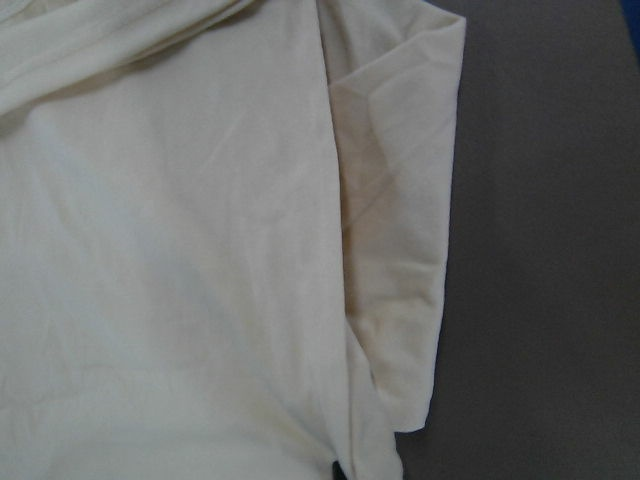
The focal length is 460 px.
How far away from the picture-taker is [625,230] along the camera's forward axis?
0.17 m

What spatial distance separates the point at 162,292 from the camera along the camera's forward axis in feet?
0.74

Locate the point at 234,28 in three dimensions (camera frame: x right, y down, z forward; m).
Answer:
(-0.039, -0.093, 0.205)

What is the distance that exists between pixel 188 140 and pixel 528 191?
151 mm

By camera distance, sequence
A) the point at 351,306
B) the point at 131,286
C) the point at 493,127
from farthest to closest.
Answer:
the point at 131,286 → the point at 351,306 → the point at 493,127

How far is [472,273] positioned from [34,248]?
21.9 centimetres

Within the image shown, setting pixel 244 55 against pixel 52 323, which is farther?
pixel 52 323

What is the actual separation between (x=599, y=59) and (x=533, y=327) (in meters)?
0.10

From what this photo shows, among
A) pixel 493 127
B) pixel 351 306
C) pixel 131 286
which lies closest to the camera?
pixel 493 127

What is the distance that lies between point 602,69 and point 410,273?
0.11m

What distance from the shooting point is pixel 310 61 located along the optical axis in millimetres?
199

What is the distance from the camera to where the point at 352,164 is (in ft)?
0.65

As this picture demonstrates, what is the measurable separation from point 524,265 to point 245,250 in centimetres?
12.0

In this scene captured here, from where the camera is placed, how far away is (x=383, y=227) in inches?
7.80

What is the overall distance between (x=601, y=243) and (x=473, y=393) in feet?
0.26

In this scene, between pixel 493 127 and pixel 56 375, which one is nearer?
pixel 493 127

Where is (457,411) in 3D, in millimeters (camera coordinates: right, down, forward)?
(58, 74, 198)

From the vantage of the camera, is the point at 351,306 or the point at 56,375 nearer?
the point at 351,306

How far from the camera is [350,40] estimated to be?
0.19 meters

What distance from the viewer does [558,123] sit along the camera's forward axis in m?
0.18

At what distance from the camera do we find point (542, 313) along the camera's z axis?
0.609 feet

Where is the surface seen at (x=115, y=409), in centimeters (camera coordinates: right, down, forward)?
(-10.4, 8.7, 23.4)

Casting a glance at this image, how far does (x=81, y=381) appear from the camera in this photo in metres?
0.24
